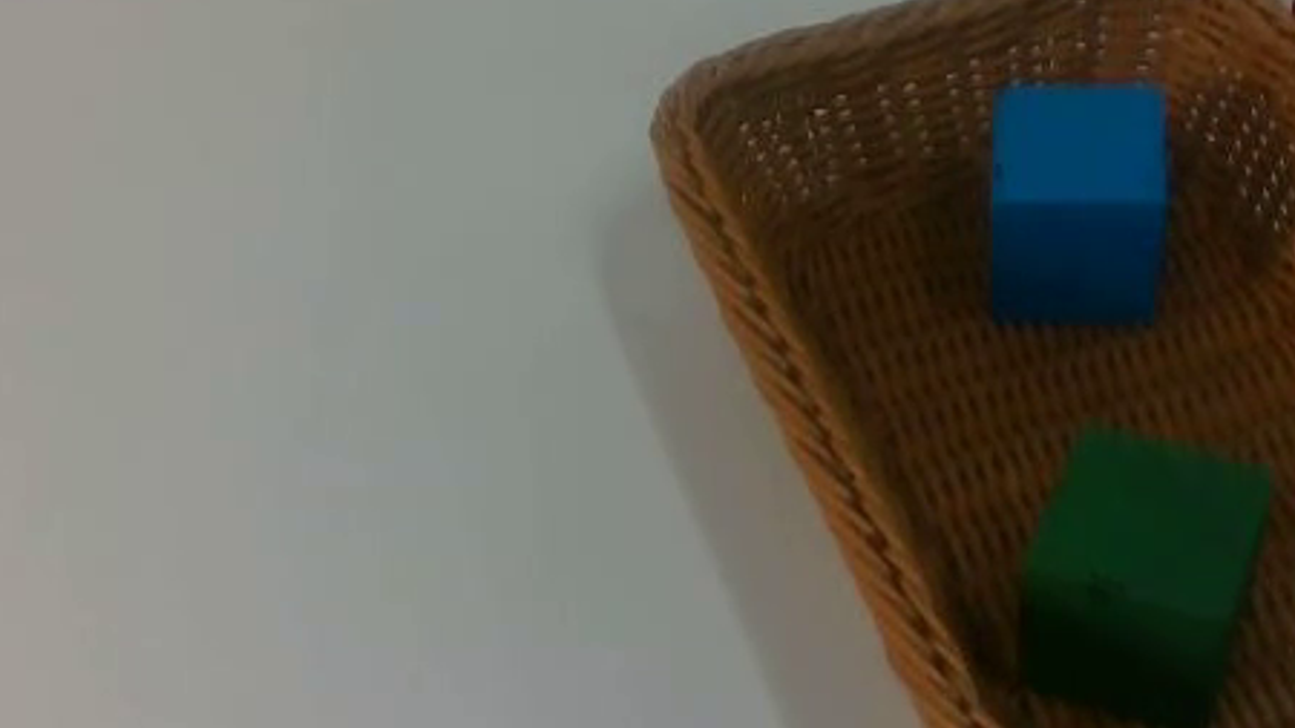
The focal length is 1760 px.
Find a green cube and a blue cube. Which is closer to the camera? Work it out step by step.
Green cube: pixel (1138, 568), depth ≈ 40.6 cm
Blue cube: pixel (1080, 151), depth ≈ 50.3 cm
Depths: 40.6 < 50.3
Closer: green cube
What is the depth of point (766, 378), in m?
0.455
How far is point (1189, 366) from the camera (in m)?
0.517
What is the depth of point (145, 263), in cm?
58.2
